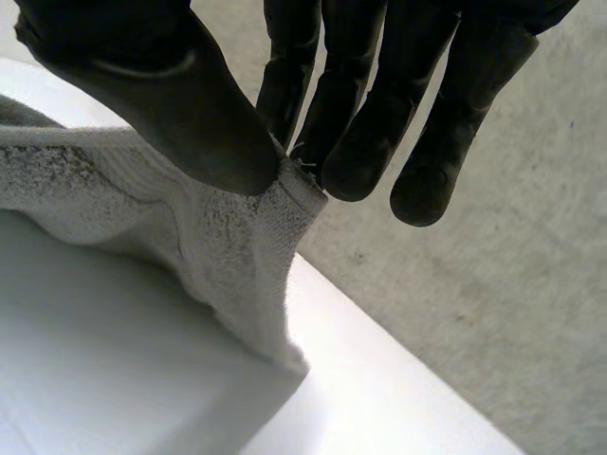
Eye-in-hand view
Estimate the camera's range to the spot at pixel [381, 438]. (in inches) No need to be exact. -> 17 in
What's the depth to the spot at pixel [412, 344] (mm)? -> 669 mm
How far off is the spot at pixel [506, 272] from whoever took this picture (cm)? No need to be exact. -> 60 cm
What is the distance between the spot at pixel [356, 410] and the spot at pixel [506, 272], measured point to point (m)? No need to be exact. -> 0.34 m
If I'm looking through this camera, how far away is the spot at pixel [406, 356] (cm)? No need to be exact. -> 64 cm
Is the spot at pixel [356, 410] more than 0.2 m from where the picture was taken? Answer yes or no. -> Yes
